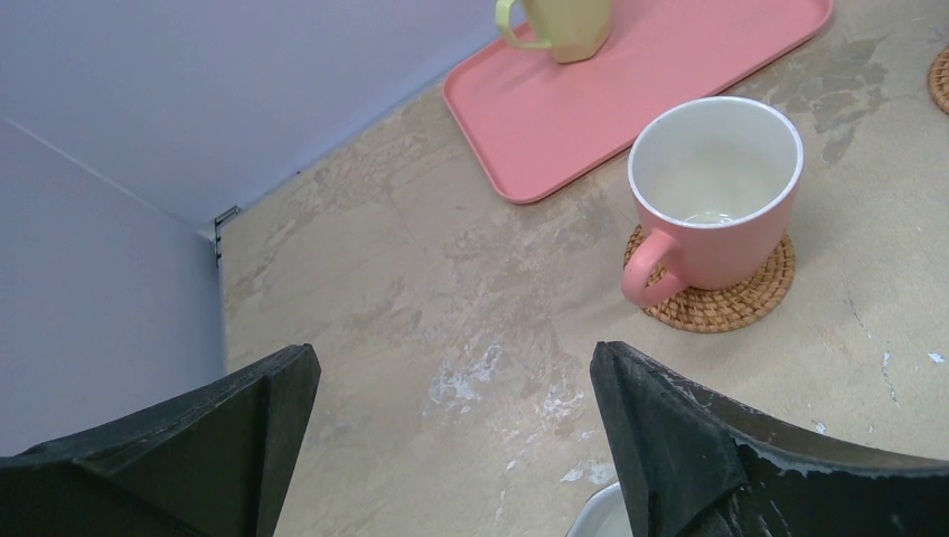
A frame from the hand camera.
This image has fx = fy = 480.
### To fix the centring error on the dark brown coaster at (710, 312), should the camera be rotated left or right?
right

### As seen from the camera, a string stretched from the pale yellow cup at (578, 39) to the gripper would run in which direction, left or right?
left

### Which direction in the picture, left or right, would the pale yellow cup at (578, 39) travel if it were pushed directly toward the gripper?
left

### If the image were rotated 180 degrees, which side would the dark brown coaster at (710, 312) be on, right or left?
left

